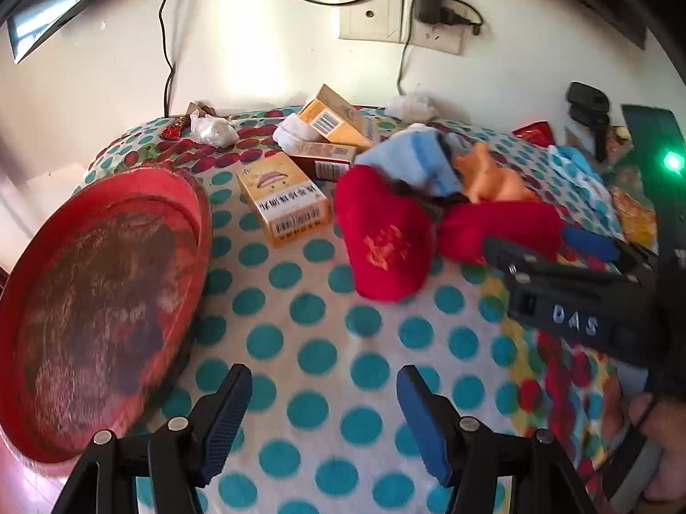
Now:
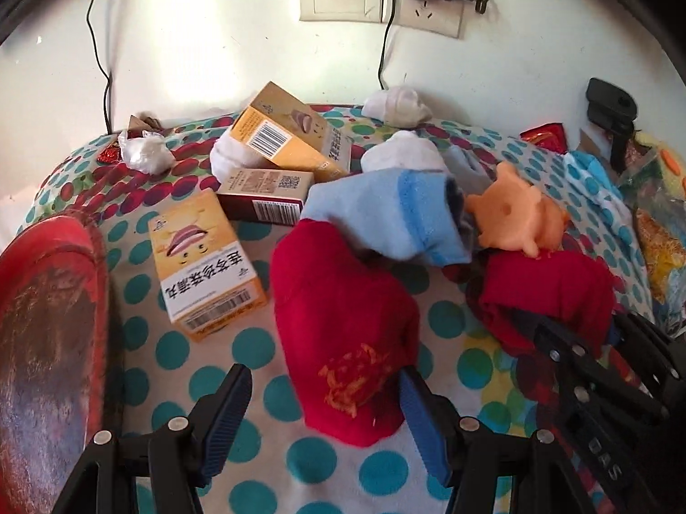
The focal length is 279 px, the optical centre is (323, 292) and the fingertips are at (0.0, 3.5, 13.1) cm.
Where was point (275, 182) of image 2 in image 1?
[331, 150]
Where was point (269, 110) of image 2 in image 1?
[327, 102]
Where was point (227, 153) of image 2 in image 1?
[292, 131]
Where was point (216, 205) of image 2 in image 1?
[290, 161]
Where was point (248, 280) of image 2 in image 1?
[321, 200]
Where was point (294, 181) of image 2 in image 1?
[344, 151]
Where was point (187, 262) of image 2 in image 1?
[275, 190]
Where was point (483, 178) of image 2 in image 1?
[469, 151]
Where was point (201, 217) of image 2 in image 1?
[280, 167]
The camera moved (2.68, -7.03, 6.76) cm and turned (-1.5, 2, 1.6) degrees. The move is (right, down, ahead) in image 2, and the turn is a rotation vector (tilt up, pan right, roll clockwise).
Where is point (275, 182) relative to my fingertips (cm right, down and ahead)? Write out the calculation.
In image 1: (331, 150)
Lens distortion: too large to triangulate
Depth ≈ 17.1 cm
Right of the camera ≈ -3.2 cm
Down from the camera ≈ -7.3 cm
Offset = (right, down, depth) − fingertips = (-3.2, -7.3, 17.1) − (0.0, 3.5, 13.1) = (-3.2, -10.8, 4.0) cm
Is that point where the fingertips would close? no
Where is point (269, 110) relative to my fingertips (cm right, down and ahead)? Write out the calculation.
In image 1: (327, 102)
Lens distortion: too large to triangulate
Depth ≈ 15.1 cm
Right of the camera ≈ -3.5 cm
Down from the camera ≈ -11.9 cm
Offset = (right, down, depth) − fingertips = (-3.5, -11.9, 15.1) − (0.0, 3.5, 13.1) = (-3.5, -15.4, 2.0) cm
Is that point where the fingertips would close? no
